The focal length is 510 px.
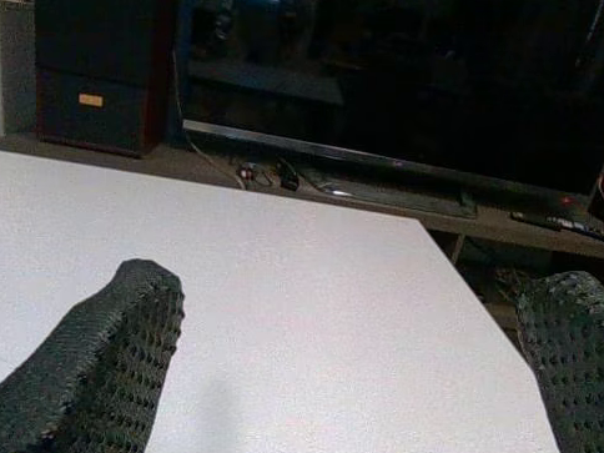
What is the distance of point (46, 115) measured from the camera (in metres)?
1.076

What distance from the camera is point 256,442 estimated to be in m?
0.293

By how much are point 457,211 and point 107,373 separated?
1.193m

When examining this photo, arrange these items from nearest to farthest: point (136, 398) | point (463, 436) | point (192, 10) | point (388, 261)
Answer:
point (136, 398) < point (463, 436) < point (388, 261) < point (192, 10)

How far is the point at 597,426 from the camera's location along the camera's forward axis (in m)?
0.075

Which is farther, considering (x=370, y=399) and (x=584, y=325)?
(x=370, y=399)

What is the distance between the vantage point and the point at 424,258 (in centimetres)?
63.0

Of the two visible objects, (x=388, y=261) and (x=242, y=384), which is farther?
(x=388, y=261)

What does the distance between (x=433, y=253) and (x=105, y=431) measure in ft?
2.023

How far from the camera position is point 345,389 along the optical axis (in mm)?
355

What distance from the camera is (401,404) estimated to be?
352 millimetres

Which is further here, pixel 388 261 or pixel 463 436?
pixel 388 261

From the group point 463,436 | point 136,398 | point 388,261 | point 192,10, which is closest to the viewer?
point 136,398

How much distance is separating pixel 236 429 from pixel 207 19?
40.42 inches

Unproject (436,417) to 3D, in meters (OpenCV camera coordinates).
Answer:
(0.094, 0.134, 0.346)

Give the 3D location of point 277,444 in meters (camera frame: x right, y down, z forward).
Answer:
(-0.014, 0.130, 0.294)

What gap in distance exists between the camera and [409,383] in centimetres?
37.8

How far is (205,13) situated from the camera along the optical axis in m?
1.125

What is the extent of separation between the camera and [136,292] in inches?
3.07

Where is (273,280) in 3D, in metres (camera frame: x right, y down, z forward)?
(-0.027, 0.053, 0.494)

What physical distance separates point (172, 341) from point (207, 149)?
119.2 cm

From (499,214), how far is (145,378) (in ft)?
4.227

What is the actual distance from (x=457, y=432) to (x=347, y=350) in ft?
0.350
